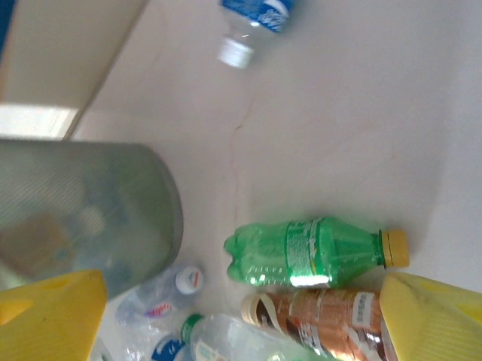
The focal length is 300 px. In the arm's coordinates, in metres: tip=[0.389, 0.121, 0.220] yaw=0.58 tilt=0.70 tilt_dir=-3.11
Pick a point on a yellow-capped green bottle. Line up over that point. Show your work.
Yellow-capped green bottle: pixel (312, 252)
Spot straight below the gripper: (379, 195)
Offset right in the image: about -0.038 m
Offset up in the image: about -0.043 m
Image right, in the arm's axes = (cos(yaw), sin(yaw)) = (cos(0.58), sin(0.58)) = (0.836, 0.548)
Image up, in the arm's axes = (-sin(yaw), cos(yaw)) = (-0.548, 0.836)
Move = offset right * image right + offset up * image up = -0.038 * (0.836, 0.548) + (-0.043) * (-0.548, 0.836) = (-0.008, -0.057) m
New position = tip + move = (0.389, 0.121) + (-0.008, -0.057) = (0.381, 0.064) m
Length of the move = sqrt((-0.008)^2 + (-0.057)^2) = 0.058 m
Lined up before moving (within 0.02 m)? 0.058 >= 0.02, so no
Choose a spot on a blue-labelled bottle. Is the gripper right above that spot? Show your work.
Blue-labelled bottle: pixel (252, 18)
Spot straight below the gripper: (379, 195)
Offset right in the image: about -0.100 m
Offset up in the image: about 0.154 m
Image right, in the arm's axes = (cos(yaw), sin(yaw)) = (cos(0.58), sin(0.58)) = (0.836, 0.548)
Image up, in the arm's axes = (-sin(yaw), cos(yaw)) = (-0.548, 0.836)
Move = offset right * image right + offset up * image up = -0.100 * (0.836, 0.548) + 0.154 * (-0.548, 0.836) = (-0.168, 0.074) m
New position = tip + move = (0.389, 0.121) + (-0.168, 0.074) = (0.221, 0.195) m
Length of the move = sqrt((-0.168)^2 + 0.074^2) = 0.184 m
Lined up (within 0.02 m)? 0.184 >= 0.02, so no
